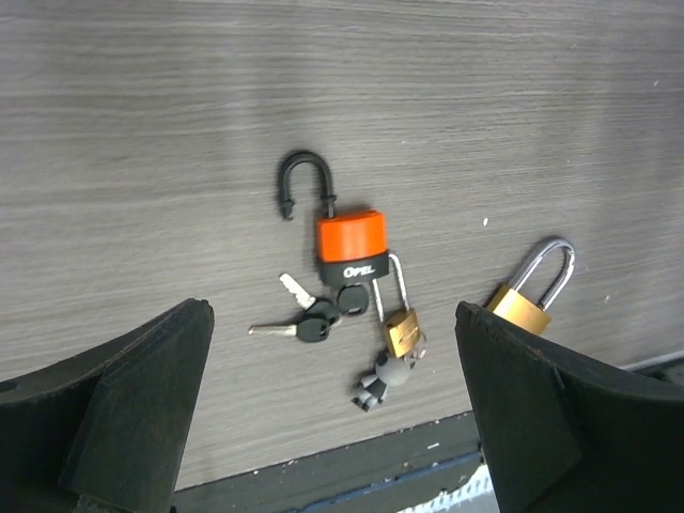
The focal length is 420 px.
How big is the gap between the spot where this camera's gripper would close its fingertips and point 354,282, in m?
0.118

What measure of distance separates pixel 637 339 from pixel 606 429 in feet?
1.571

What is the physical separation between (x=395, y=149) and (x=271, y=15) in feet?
0.343

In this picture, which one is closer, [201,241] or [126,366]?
[126,366]

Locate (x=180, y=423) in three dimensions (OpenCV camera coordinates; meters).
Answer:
(-0.046, 0.047, 0.119)

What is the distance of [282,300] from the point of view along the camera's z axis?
28.2cm

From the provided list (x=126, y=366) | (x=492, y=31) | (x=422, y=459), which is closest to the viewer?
(x=126, y=366)

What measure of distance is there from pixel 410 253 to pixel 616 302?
9.95 inches

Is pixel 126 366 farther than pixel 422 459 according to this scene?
No

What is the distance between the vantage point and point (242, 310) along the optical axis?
27.4 centimetres

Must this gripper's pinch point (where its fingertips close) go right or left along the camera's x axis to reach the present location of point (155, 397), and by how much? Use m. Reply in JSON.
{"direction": "left", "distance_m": 0.043}

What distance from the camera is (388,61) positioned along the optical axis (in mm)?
245

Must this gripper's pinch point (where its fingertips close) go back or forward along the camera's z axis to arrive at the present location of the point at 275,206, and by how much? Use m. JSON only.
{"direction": "forward", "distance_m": 0.106}

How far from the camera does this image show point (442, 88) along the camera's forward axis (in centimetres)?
26.4

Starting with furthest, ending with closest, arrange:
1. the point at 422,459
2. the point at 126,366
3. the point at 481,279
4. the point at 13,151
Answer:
1. the point at 422,459
2. the point at 481,279
3. the point at 13,151
4. the point at 126,366

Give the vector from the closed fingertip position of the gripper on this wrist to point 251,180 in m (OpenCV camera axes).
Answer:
(-0.050, -0.064, 0.095)

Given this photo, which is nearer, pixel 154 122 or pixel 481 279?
pixel 154 122

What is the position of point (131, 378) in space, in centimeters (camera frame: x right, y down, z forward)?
(-4.6, 2.6, 9.1)

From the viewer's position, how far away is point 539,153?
12.18 inches

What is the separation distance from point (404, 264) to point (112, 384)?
0.241 m

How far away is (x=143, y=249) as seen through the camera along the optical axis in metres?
0.238

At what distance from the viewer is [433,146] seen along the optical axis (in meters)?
0.277

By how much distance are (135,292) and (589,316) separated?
15.70 inches

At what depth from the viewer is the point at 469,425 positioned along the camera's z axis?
404 mm

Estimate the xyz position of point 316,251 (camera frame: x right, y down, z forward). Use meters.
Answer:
(-0.017, -0.005, 0.276)

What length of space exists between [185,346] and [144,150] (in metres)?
0.140

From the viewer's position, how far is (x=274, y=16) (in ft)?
0.709
